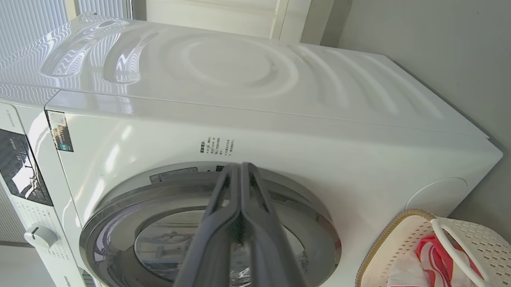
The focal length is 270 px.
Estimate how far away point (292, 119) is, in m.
0.43
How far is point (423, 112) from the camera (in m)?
0.52
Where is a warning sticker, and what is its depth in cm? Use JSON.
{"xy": [57, 119], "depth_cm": 37.4}
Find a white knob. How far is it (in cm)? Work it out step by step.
Position in the image: (40, 236)
Endpoints: (28, 228), (51, 245)
Apparent size = sqrt((51 - 28)^2 + (245 - 228)^2) = 29 px
Physical size: about 5.2 cm
Depth = focal length * physical size / apparent size = 270 * 5.2 / 29 = 48.4 cm
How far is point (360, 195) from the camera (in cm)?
46.7
